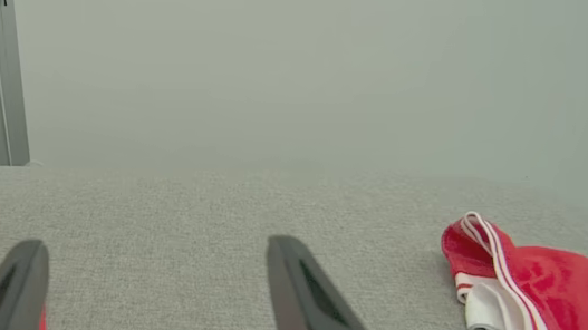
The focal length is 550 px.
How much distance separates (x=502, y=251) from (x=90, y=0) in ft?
1.884

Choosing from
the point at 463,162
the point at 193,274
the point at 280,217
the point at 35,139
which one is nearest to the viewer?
the point at 193,274

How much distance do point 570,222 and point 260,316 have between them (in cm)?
31.4

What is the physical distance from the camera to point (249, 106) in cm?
79.4

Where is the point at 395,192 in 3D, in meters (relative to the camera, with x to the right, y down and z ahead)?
(0.081, 0.024, 0.503)

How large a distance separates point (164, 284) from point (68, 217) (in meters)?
0.106

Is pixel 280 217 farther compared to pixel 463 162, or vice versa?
pixel 463 162

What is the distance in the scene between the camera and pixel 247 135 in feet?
2.663

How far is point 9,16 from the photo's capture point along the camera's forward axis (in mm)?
685

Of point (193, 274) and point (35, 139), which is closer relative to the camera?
point (193, 274)

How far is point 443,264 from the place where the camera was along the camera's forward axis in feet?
1.295

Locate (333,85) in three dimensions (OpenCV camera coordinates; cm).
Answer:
(4.8, -10.6, 80.2)

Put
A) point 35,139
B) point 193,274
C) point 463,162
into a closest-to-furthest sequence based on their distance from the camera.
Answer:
point 193,274
point 35,139
point 463,162

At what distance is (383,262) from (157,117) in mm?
482

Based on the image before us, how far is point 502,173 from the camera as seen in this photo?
35.38 inches

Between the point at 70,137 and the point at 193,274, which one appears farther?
the point at 70,137

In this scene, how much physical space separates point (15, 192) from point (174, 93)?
0.390 m

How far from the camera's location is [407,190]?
514 millimetres

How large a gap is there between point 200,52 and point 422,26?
11.15 inches

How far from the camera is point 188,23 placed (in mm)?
735

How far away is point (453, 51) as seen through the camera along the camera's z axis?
0.812 meters

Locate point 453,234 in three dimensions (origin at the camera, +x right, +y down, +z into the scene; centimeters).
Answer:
(10.0, 4.7, 39.6)

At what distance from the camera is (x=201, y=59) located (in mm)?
756
